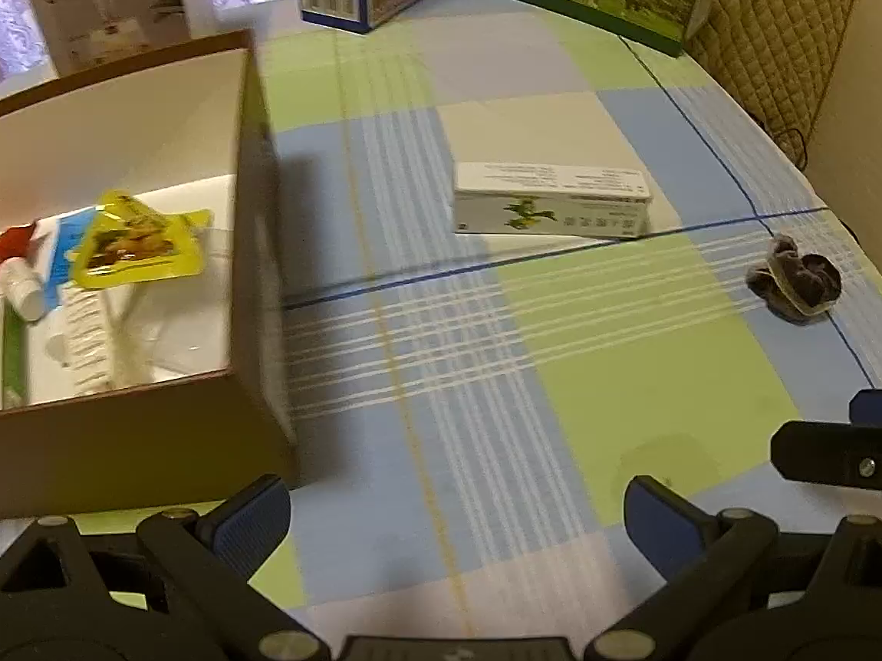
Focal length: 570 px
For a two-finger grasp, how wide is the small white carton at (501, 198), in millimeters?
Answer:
Roughly 45 mm
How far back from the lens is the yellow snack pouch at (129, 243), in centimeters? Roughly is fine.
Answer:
Roughly 29 cm
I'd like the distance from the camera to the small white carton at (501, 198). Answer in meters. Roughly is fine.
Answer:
Roughly 0.34 m
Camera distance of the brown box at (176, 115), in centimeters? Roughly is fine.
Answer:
Roughly 33 cm
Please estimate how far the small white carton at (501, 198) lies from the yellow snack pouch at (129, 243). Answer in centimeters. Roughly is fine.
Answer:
Roughly 23 cm
